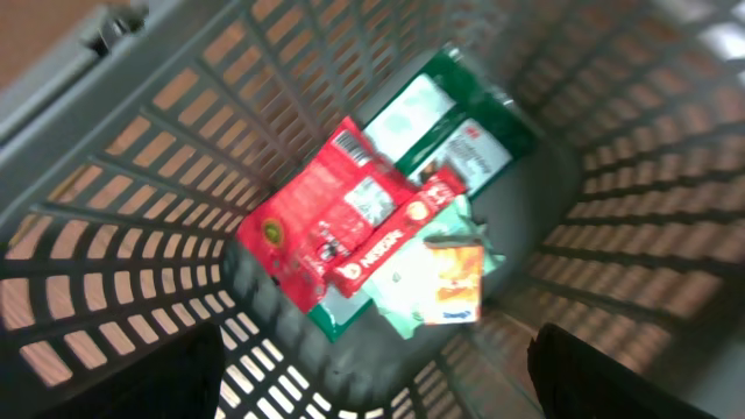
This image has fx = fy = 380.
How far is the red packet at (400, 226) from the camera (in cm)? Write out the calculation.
Physical size: about 15.8 cm
Opposite edges: (336, 286), (456, 176)
Size in pixels = sqrt((456 - 336)^2 + (286 - 176)^2) = 163 px
Distance from the camera = focal length * physical size / size in pixels = 380 * 15.8 / 163 = 36.8 cm
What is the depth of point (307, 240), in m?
0.358
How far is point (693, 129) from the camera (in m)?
0.256
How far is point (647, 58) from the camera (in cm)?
26.2
